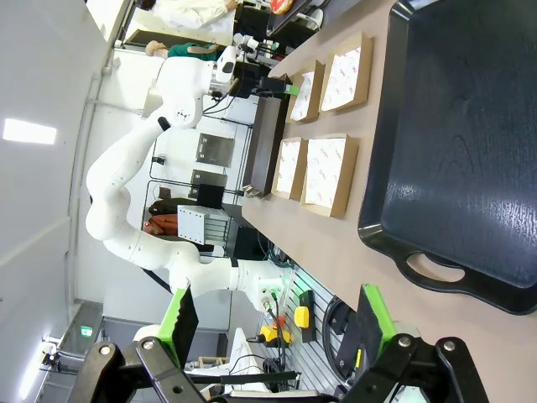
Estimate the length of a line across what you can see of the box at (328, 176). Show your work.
Real size ≈ 14.8 cm
Endpoints: (323, 215), (334, 134)
Size in pixels = √((334 − 323)² + (215 − 134)²) = 82 px
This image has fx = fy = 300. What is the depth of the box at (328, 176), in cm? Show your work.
Depth = focal length × real size / size in pixels = 300 × 14.8 / 82 = 54.1 cm
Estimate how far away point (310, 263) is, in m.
0.603
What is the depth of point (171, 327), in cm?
10.2
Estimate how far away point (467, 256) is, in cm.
26.6
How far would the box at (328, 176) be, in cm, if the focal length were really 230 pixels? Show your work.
Depth = focal length × real size / size in pixels = 230 × 14.8 / 82 = 41.5 cm
